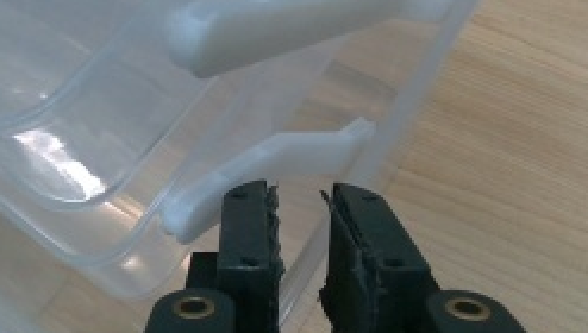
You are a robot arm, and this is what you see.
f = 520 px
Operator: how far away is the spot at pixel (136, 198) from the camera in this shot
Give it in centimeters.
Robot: Somewhere near 20.6 centimeters.
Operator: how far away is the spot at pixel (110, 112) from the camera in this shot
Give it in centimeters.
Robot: Somewhere near 22.6 centimeters.
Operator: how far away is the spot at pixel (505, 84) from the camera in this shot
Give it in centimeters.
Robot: Somewhere near 26.1 centimeters.
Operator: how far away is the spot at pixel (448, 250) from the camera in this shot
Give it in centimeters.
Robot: Somewhere near 21.6 centimeters.
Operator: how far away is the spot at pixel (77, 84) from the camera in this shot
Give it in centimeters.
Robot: Somewhere near 23.4 centimeters.
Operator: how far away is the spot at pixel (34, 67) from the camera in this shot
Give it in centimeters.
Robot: Somewhere near 24.1 centimeters.
